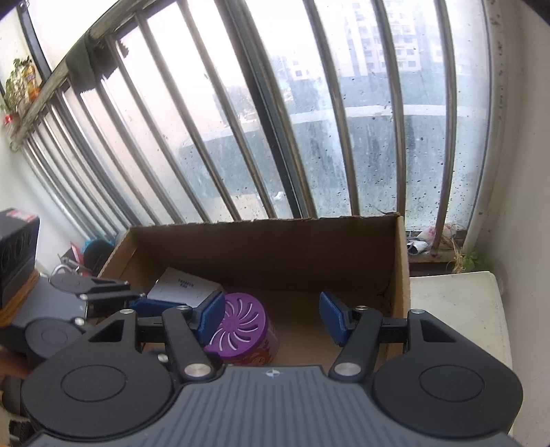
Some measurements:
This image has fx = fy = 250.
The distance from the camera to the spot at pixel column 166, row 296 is 27.4 cm.
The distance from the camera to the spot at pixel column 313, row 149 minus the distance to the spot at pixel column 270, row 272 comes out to 34.0 cm.
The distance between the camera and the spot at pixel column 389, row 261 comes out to 20.9 cm.
